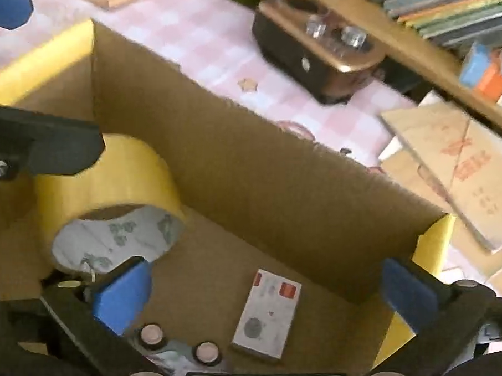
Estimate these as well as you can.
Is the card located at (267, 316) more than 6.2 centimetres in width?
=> no
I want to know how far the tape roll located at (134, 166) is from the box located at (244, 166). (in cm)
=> 6.2
